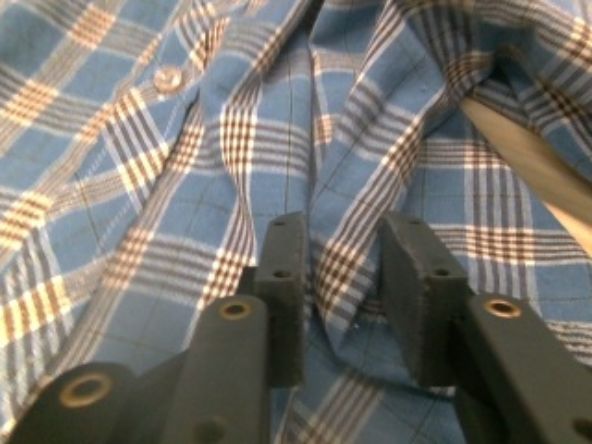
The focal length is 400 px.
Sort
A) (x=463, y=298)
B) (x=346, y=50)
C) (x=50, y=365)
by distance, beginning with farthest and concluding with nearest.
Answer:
(x=346, y=50), (x=50, y=365), (x=463, y=298)

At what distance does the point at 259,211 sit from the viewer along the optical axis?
108 mm

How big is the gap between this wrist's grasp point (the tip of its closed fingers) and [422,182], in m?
0.034

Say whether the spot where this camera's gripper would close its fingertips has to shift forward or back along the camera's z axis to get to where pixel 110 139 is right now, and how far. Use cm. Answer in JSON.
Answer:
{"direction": "forward", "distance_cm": 3.1}

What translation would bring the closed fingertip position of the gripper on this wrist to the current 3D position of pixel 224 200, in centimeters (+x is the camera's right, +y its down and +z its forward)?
(-3.4, -1.3, 1.1)

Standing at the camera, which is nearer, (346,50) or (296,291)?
(296,291)

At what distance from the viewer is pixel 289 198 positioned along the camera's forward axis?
110 mm

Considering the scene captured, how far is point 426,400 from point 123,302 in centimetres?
8.0

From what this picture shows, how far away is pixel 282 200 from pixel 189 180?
37mm

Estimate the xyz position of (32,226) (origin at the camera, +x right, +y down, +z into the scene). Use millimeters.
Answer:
(-81, 1, 126)

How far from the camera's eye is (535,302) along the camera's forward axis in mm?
105

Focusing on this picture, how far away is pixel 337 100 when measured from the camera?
133 millimetres

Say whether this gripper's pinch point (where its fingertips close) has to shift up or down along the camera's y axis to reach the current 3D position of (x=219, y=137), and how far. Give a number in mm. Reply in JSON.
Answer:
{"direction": "up", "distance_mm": 31}

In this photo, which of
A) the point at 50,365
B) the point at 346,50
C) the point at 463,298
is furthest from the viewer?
the point at 346,50

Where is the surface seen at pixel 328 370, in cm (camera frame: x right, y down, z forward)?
(0.8, 3.7, 9.9)

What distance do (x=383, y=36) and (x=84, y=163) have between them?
0.107m

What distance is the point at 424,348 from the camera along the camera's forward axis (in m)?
0.071

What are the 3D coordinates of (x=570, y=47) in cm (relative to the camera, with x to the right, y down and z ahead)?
(7.8, -5.0, 11.1)

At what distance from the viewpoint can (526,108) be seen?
128 mm

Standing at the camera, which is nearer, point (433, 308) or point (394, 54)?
point (433, 308)

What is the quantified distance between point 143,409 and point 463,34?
130 millimetres

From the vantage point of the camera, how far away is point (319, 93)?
135 mm

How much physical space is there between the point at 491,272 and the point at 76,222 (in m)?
0.121

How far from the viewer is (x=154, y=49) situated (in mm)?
169

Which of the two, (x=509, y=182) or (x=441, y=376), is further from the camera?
(x=509, y=182)

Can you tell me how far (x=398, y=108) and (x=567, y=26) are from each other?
0.167 feet

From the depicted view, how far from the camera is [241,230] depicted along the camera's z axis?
11.4 centimetres
